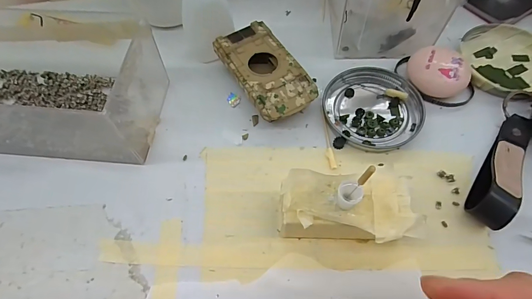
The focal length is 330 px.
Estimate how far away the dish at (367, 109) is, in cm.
27.4
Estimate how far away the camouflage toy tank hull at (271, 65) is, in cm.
28.2
